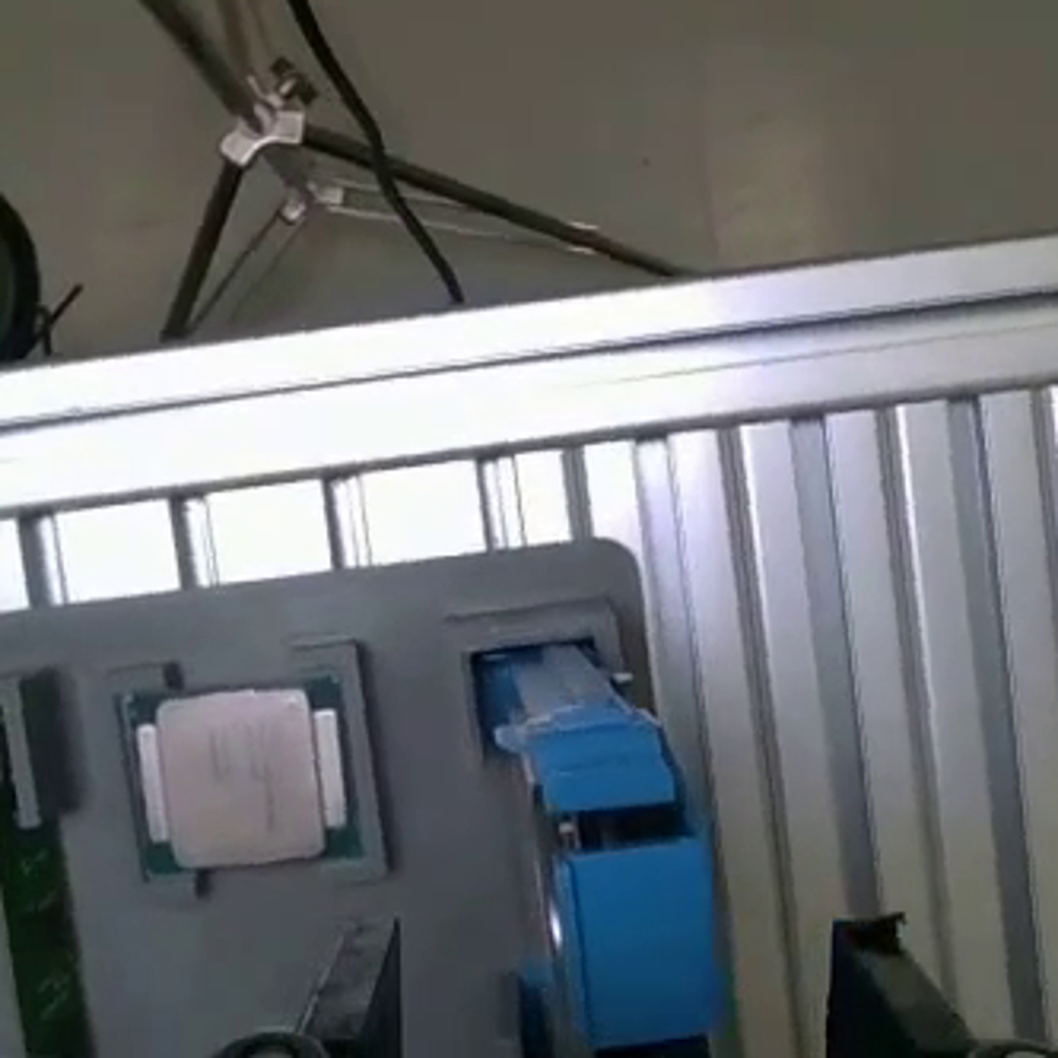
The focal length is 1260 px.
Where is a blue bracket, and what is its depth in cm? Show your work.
Pixel: (640, 951)
Edge pixels: (553, 858), (693, 816)
Apparent size = √((693 − 553)² + (858 − 816)²) = 146 px
Real size ≈ 2.0 cm
Depth = focal length × real size / apparent size = 1260 × 2.0 / 146 = 17.3 cm
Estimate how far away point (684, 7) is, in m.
1.123
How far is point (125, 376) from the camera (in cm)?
32.3
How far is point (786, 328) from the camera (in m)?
0.325
